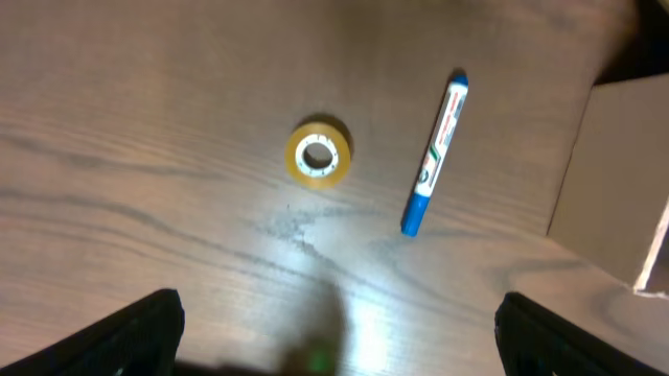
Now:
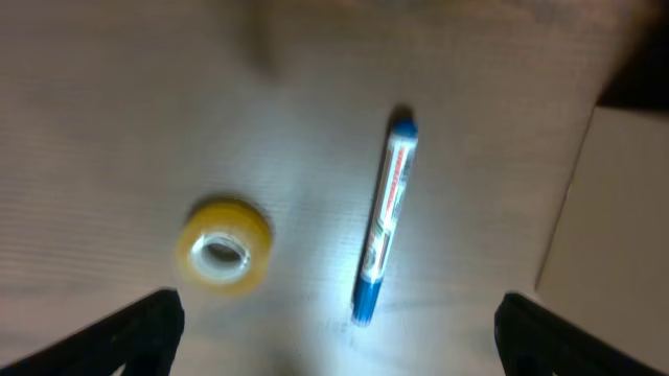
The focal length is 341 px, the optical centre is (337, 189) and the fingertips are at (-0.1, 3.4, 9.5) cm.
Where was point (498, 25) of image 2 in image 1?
[525, 24]
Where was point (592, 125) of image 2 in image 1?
[590, 102]
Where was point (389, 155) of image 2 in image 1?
[448, 96]
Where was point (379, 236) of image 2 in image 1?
[433, 159]
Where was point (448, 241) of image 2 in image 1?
[481, 179]
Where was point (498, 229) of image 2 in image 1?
[519, 175]
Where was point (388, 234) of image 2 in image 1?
[439, 158]
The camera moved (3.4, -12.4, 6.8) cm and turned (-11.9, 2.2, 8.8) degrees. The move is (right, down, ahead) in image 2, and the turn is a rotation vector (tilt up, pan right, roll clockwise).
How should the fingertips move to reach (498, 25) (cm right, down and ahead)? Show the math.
In image 1: (525, 24)
Lens distortion: small
With the camera's turn undone = (525, 24) rotated by (11.9, -2.2, -8.8) degrees = (498, -101)
Shift in y = -101 - 25 = -126 px
Pixels from centre = -101 - 189 = -290 px
Depth = (focal length * move down - pixels from centre * move ahead) / shift = (341 * (-12.4) - (-290) * 6.8) / (-126) = (-4228.4 - (-1972)) / (-126) = -2256.4 / (-126) = 17.9 cm
Right of the camera: about 8.6 cm
Down from the camera: about -8.7 cm
Offset = (right, down, depth) - fingertips = (8.6, -8.7, 17.9) - (-0.1, 3.4, 9.5) = (8.7, -12.1, 8.4) cm
Between the fingers? no
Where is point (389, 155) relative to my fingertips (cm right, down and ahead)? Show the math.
In image 1: (448, 96)
Lens distortion: small
With the camera's turn undone = (448, 96) rotated by (11.9, -2.2, -8.8) degrees = (421, -1)
Shift in y = -1 - 155 = -156 px
Pixels from centre = -1 - 189 = -190 px
Depth = (focal length * move down - pixels from centre * move ahead) / shift = (341 * (-12.4) - (-190) * 6.8) / (-156) = (-4228.4 - (-1292)) / (-156) = -2936.4 / (-156) = 18.8 cm
Right of the camera = (x - centre x) * depth / focal length = (389 - 337) * 18.8 / 341 = 2.9 cm
Down from the camera = (y - centre y) * depth / focal length = (155 - 189) * 18.8 / 341 = -1.9 cm
Offset = (right, down, depth) - fingertips = (2.9, -1.9, 18.8) - (-0.1, 3.4, 9.5) = (3.0, -5.3, 9.3) cm
Between the fingers? no
